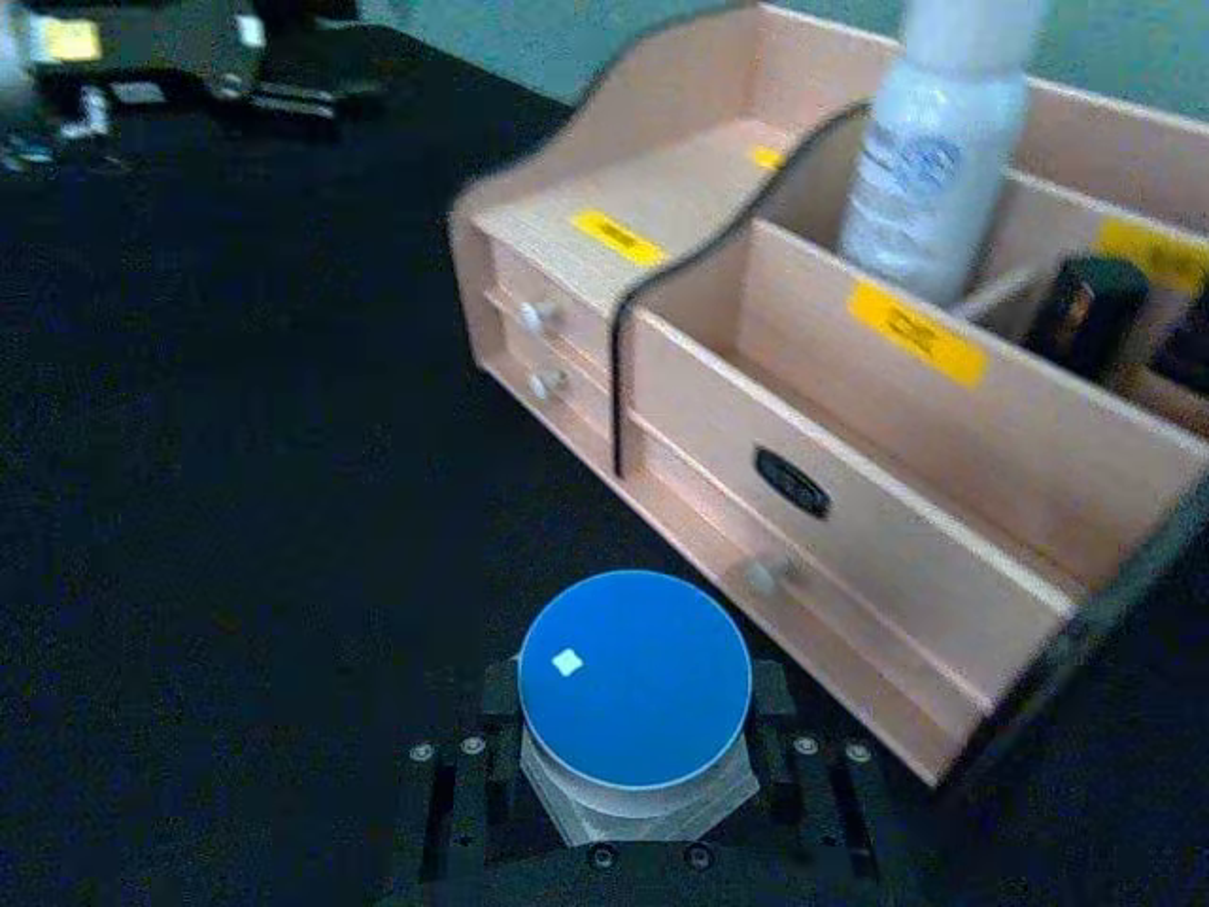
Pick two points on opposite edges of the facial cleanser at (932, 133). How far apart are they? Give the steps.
Actual size ≈ 4.3 cm
Edges: (870, 113), (1009, 159)
Size in pixels = √((1009 - 870)² + (159 - 113)²) = 146 px
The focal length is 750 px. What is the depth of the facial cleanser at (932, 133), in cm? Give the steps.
Depth = focal length × actual size / size in pixels = 750 × 4.3 / 146 = 22.1 cm
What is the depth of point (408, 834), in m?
0.12
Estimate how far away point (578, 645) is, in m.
0.15
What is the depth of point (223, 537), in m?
0.31
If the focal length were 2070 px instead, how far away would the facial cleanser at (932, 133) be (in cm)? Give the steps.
Depth = focal length × actual size / size in pixels = 2070 × 4.3 / 146 = 61.0 cm
